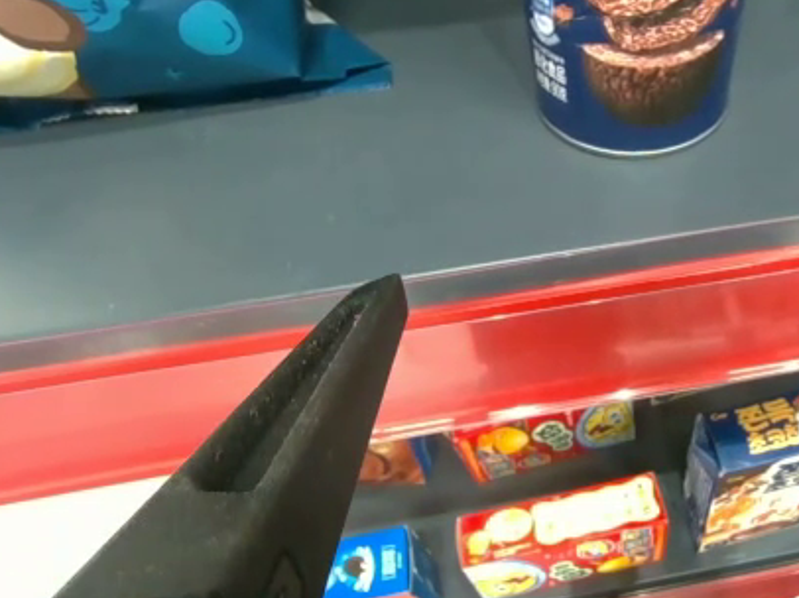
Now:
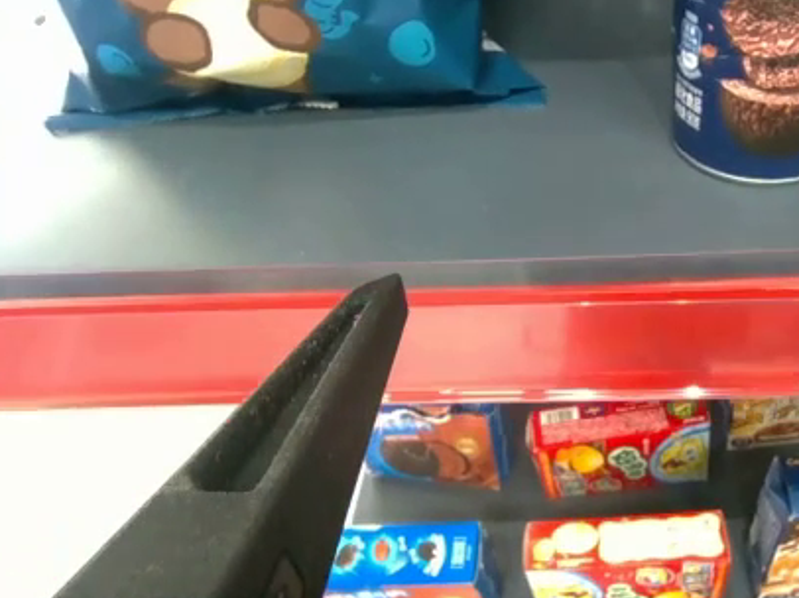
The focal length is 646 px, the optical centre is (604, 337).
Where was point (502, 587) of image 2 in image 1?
[441, 584]
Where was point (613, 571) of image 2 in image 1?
[552, 552]
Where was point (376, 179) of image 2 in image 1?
[197, 200]
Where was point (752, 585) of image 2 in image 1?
[693, 536]
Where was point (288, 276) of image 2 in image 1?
[97, 340]
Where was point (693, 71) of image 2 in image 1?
[550, 37]
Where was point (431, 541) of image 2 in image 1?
[358, 555]
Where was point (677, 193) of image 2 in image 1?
[553, 178]
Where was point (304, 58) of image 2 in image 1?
[69, 57]
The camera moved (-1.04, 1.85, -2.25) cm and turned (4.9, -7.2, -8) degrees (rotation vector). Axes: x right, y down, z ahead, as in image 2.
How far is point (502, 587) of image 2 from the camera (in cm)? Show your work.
Same point in image 1: (441, 584)
Lens distortion: small
With the camera's turn undone = (441, 584) rotated by (-4.9, 7.2, 8) degrees = (484, 622)
Disparity in y = 622 - 587 = 35 px
Pixels from centre = 622 - 337 = 285 px
Depth = (focal length * move down - pixels from centre * move ahead) / disparity = (646 * 1.85 - 285 * (-2.25)) / 35 = (1195.1 - (-641.25)) / 35 = 1836.35 / 35 = 52.5 cm
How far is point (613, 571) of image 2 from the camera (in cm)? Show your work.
Same point in image 1: (552, 552)
Lens distortion: small
With the camera's turn undone = (552, 552) rotated by (-4.9, 7.2, 8) degrees = (599, 610)
Disparity in y = 610 - 571 = 39 px
Pixels from centre = 610 - 337 = 273 px
Depth = (focal length * move down - pixels from centre * move ahead) / disparity = (646 * 1.85 - 273 * (-2.25)) / 39 = (1195.1 - (-614.25)) / 39 = 1809.35 / 39 = 46.4 cm
